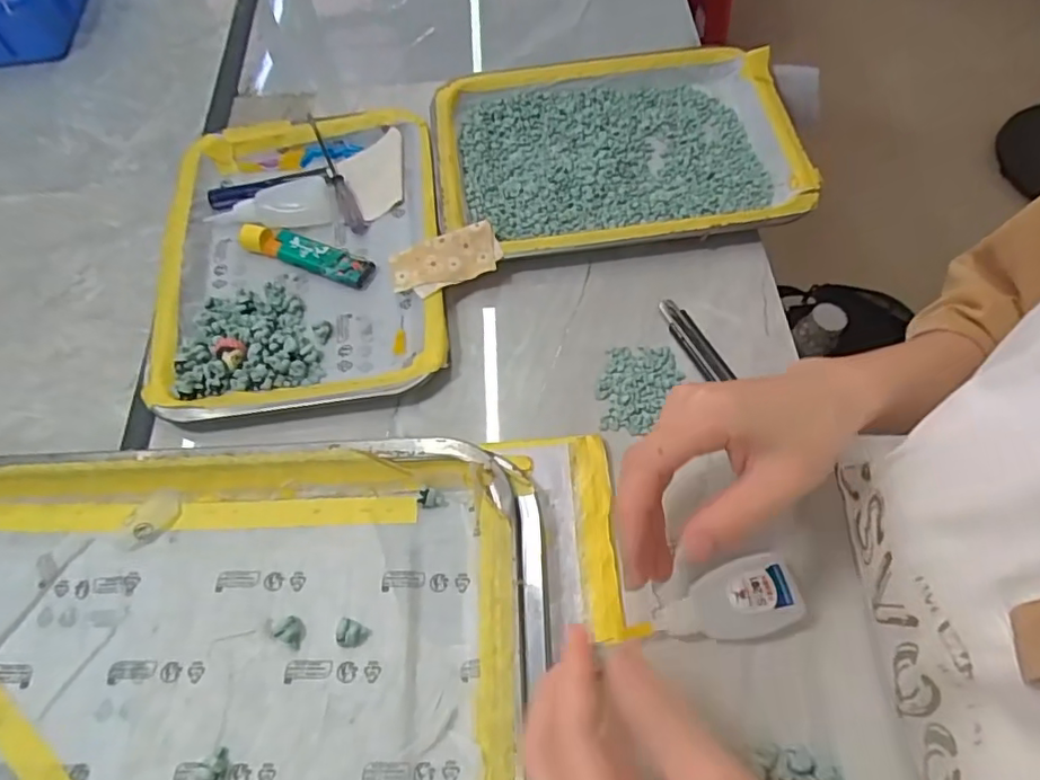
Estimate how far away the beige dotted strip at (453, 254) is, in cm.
42.5
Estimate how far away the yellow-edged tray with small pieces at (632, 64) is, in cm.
48.1
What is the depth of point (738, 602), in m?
0.31
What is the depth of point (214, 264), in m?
0.46
